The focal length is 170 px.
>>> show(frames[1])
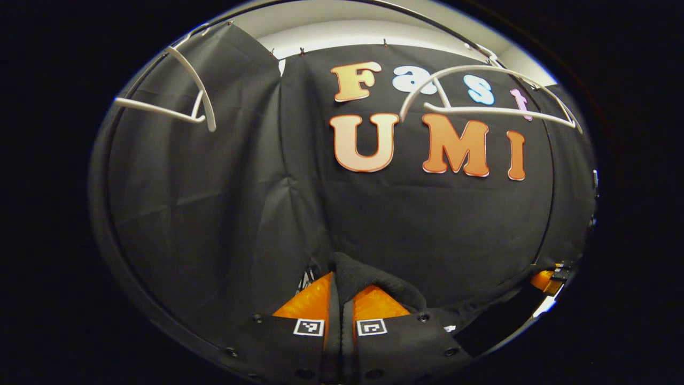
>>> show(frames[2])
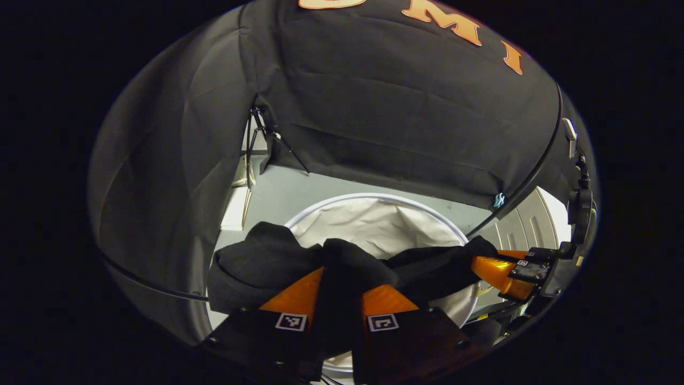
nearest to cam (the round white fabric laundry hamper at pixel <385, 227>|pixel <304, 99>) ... the round white fabric laundry hamper at pixel <385, 227>
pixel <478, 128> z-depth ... 49.5 centimeters
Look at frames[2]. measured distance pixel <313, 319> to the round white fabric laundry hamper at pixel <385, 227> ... 39.0 centimeters
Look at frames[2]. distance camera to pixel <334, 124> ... 76.8 centimeters
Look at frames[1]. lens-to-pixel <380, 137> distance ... 77.6 centimeters
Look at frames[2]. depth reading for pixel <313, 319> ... 6.6 centimeters
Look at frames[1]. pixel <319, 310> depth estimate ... 7.5 centimeters
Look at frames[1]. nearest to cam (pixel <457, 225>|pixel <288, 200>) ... pixel <457, 225>
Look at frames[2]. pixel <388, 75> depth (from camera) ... 51.1 centimeters
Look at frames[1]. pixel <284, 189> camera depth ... 88.1 centimeters
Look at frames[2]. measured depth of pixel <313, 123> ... 77.8 centimeters
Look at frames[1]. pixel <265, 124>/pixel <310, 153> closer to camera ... pixel <265, 124>
